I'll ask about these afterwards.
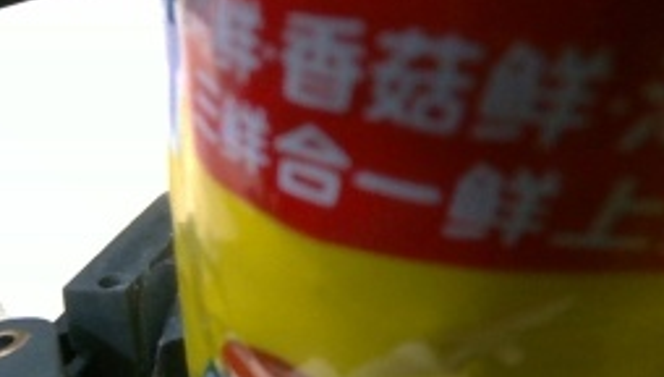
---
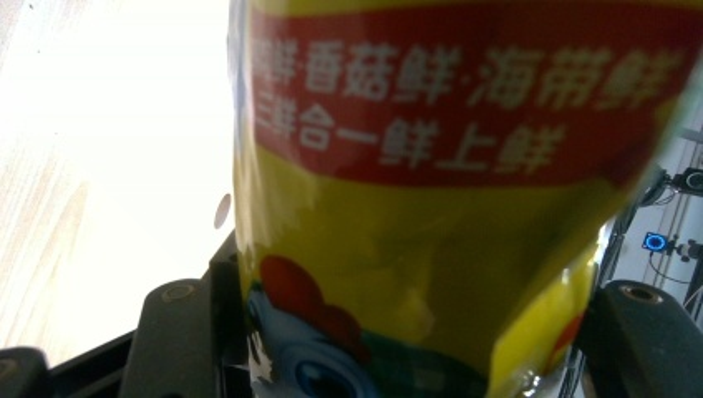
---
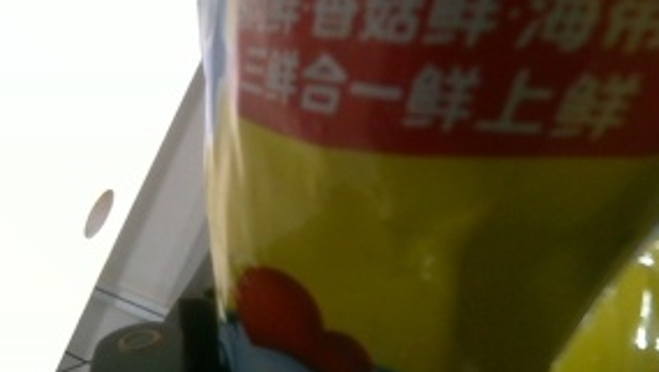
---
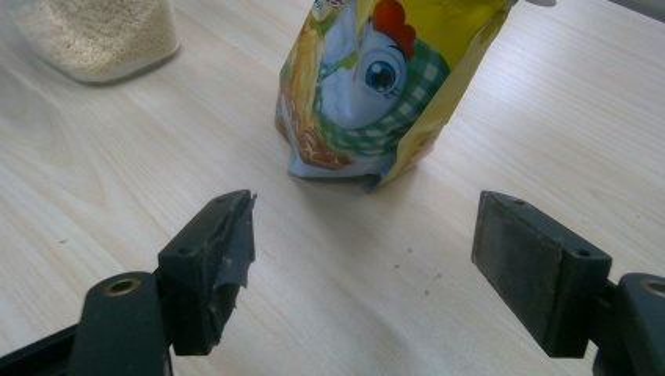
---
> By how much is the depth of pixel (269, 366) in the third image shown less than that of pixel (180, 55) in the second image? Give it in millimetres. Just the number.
204
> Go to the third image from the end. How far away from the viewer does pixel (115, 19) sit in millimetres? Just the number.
194
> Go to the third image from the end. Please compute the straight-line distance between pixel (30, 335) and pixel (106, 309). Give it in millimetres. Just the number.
68
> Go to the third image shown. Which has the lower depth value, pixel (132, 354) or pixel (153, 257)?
pixel (132, 354)
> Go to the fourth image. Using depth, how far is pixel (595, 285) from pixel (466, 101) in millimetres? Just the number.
186
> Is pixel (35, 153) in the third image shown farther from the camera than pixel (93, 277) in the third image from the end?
Yes.
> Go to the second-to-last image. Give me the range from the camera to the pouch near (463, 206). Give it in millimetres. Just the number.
51
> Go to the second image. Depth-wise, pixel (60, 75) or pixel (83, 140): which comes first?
pixel (60, 75)
